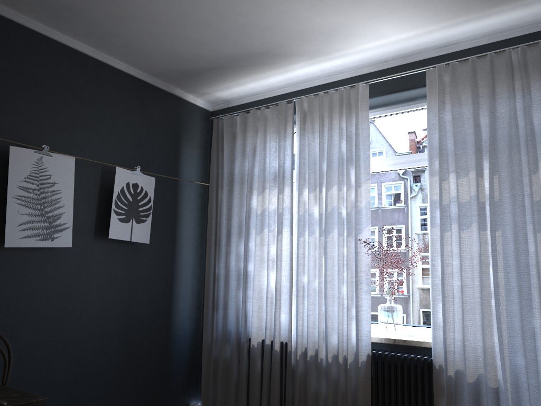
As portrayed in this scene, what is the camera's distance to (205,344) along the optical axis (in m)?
4.22

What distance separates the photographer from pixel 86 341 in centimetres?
350

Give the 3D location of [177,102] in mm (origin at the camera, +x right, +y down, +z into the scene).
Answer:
(-886, -1027, 4450)

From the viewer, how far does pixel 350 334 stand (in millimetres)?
3412

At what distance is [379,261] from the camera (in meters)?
3.55

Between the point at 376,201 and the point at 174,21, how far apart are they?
6.84ft

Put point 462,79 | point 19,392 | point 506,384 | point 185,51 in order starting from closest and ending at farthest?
point 19,392
point 506,384
point 462,79
point 185,51

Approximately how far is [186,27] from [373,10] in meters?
1.30

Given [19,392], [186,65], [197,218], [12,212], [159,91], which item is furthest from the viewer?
[197,218]

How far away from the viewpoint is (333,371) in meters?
3.48

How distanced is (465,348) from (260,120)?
247 cm

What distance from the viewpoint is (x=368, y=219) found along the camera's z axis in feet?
11.6

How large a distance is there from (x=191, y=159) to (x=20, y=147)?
67.3 inches

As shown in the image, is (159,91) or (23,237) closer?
(23,237)

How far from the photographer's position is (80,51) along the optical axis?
3610 mm

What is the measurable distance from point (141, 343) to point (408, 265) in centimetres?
228

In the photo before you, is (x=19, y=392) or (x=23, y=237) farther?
(x=23, y=237)

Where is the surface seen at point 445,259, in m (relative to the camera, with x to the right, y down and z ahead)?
(1.16, 0.33, 3.10)

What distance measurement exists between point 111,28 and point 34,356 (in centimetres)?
235

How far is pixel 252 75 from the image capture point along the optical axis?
161 inches

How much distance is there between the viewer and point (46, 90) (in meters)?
3.37

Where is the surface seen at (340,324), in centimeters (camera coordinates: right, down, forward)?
(52, 85, 347)

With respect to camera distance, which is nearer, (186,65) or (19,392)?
(19,392)
